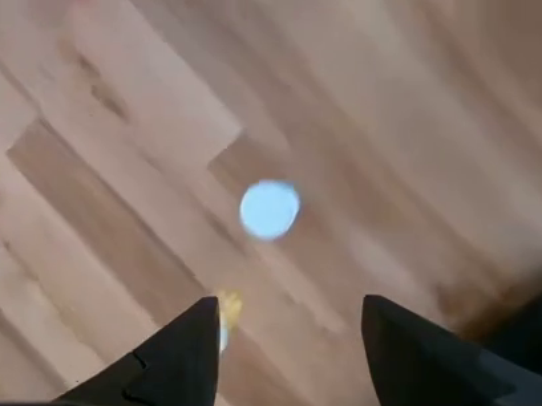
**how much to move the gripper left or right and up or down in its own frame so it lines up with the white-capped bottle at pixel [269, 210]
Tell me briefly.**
You'd move 0.004 metres to the left and 0.022 metres down.

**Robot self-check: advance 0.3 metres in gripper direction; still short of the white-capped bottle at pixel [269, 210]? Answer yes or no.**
no

